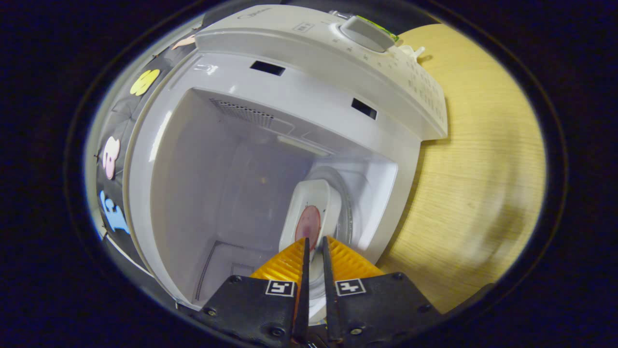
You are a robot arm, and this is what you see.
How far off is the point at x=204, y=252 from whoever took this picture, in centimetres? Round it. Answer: 23 cm.
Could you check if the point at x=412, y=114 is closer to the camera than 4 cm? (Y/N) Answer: N.
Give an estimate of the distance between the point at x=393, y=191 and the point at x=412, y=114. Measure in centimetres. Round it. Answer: 8 cm.
